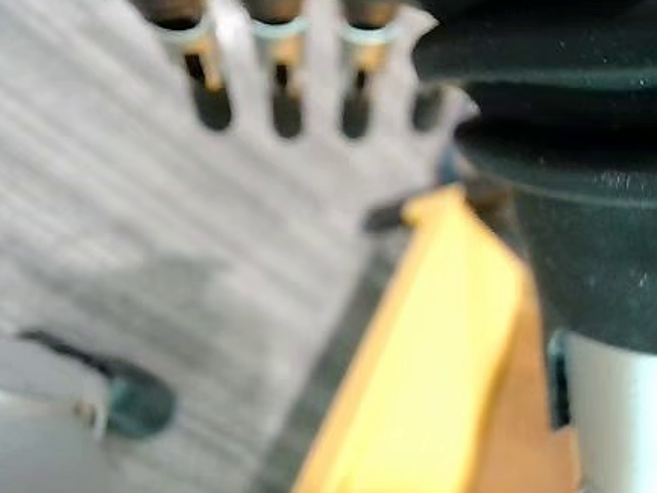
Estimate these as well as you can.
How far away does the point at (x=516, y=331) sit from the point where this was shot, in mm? approximately 542 millimeters
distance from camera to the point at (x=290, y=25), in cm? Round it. approximately 13 centimeters
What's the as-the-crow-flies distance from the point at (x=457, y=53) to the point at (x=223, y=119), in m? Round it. approximately 0.14 meters
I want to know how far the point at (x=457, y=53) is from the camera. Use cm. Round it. approximately 6 centimeters
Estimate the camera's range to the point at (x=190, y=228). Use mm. approximately 561 millimeters
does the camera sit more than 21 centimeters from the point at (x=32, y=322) yes
